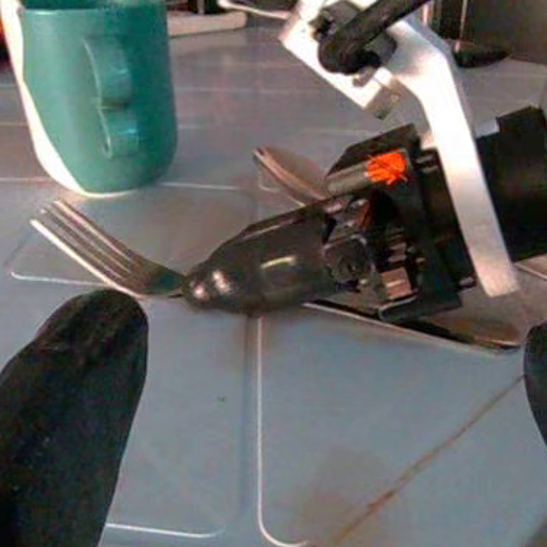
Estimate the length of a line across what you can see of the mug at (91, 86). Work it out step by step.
Physical span ≈ 7.1 cm
Edge pixels: (21, 93), (169, 79)
Span in pixels = sqrt((169 - 21)^2 + (93 - 79)^2) = 149 px
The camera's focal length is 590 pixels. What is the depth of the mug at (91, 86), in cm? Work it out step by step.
Distance from the camera = focal length * physical span / span in pixels = 590 * 7.1 / 149 = 28.1 cm
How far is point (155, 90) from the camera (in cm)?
29.0
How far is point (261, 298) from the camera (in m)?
0.211
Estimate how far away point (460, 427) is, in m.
0.176
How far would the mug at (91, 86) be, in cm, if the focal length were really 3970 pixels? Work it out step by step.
Distance from the camera = focal length * physical span / span in pixels = 3970 * 7.1 / 149 = 189.2 cm
